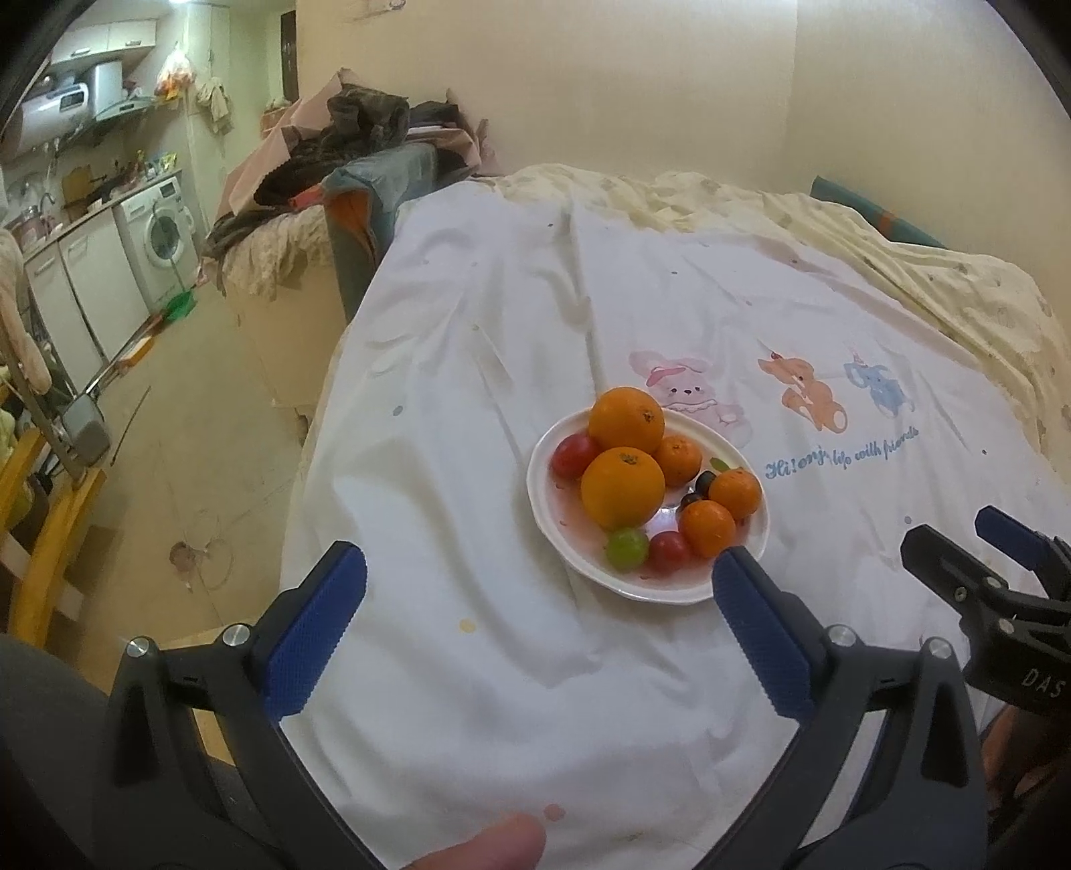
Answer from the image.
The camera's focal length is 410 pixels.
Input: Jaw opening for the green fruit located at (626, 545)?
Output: 30 millimeters.
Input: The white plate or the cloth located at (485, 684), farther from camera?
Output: The white plate.
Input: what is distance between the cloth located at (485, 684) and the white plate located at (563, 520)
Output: 132 millimeters.
